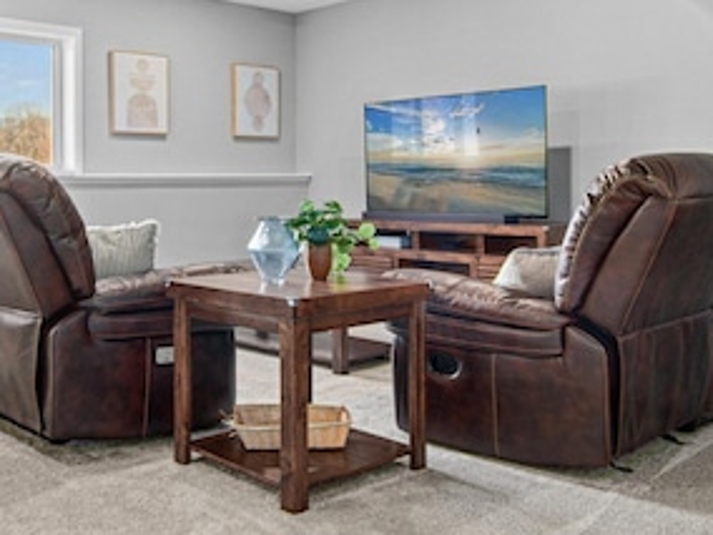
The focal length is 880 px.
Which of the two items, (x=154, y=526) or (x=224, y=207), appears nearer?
(x=154, y=526)

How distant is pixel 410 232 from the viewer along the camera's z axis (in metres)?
5.91

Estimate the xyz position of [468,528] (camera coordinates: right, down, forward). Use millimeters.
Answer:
(265, 644, 2310)

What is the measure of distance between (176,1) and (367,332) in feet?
9.75

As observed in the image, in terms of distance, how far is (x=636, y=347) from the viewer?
2.77 meters

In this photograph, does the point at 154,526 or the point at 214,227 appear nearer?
the point at 154,526

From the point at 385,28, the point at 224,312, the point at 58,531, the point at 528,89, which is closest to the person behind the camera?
the point at 58,531

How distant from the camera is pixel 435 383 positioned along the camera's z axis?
2949mm

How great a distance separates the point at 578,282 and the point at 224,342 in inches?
47.0

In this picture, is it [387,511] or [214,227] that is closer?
[387,511]

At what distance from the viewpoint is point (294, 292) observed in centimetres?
251

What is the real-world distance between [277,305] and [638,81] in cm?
373

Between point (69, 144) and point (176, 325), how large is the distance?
3.44m

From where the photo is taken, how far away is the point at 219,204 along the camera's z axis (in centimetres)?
660

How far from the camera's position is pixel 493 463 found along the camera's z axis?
285 centimetres

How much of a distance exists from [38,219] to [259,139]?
4.47m

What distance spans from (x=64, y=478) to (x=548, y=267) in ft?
5.33

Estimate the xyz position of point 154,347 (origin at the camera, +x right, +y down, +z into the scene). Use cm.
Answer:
(-67, 26, 286)

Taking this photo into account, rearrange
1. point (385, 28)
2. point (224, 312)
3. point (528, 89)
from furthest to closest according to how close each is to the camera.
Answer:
point (385, 28) → point (528, 89) → point (224, 312)

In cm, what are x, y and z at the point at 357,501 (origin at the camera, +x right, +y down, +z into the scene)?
(-1, 63, 247)

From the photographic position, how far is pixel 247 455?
8.63 feet

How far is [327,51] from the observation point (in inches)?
275

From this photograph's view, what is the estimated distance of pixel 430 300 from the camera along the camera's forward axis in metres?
2.90
